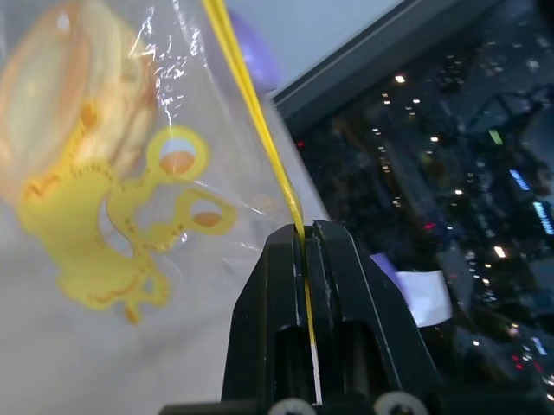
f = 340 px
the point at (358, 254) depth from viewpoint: 76 millimetres
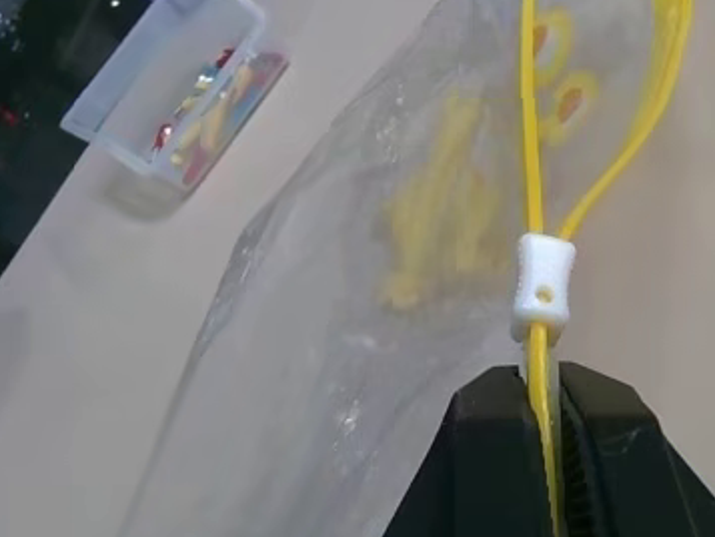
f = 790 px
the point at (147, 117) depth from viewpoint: 475 millimetres
